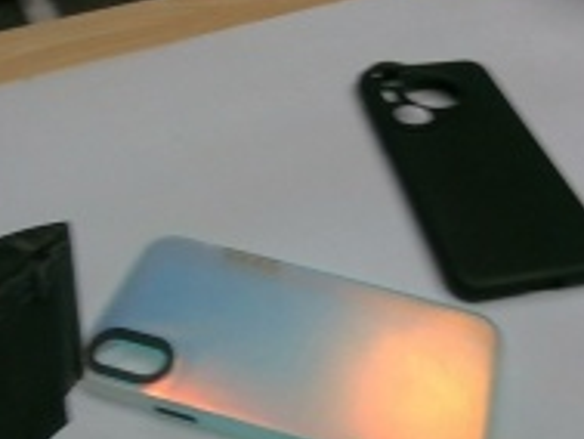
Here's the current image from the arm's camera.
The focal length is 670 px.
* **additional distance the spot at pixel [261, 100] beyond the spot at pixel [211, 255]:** 3.6 inches
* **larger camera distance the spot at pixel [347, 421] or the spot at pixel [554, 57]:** the spot at pixel [554, 57]
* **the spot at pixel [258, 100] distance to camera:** 14.5 inches
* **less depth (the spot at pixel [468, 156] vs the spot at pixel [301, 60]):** the spot at pixel [468, 156]
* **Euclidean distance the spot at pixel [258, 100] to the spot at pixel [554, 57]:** 7.3 inches
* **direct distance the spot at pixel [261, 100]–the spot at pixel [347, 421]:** 7.9 inches
